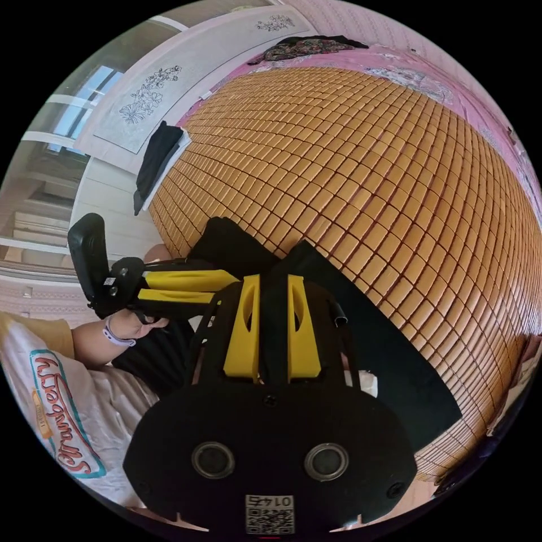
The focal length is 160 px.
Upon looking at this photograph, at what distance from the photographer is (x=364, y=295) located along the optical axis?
0.18 meters

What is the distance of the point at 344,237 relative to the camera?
7.70 inches

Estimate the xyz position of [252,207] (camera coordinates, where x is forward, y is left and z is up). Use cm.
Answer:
(25.9, 3.3, 11.7)

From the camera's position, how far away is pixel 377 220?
178mm

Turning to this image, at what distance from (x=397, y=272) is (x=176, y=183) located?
22.81 inches

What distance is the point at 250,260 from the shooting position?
0.25 m

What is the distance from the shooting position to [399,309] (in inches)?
6.30

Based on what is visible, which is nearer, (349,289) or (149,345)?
(349,289)

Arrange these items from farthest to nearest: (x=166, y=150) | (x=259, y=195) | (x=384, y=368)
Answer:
1. (x=166, y=150)
2. (x=259, y=195)
3. (x=384, y=368)

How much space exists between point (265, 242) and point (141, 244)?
130.5 centimetres

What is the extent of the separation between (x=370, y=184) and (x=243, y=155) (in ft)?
0.84

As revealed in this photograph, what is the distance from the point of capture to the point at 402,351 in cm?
15.1

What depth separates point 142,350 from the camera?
251 millimetres

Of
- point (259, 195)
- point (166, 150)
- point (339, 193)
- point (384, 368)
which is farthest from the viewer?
point (166, 150)

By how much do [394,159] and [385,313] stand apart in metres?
0.24

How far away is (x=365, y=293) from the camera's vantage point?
18.1 cm

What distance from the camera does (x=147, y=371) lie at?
23.5 centimetres

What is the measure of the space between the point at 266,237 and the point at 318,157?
16.5 centimetres

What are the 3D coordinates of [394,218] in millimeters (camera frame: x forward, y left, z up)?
(169, -168, 77)

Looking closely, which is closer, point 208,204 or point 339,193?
point 339,193

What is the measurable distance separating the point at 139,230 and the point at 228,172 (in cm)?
111.2

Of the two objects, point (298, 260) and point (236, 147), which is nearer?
point (298, 260)

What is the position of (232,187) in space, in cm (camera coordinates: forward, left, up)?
(28.1, 7.9, 17.5)
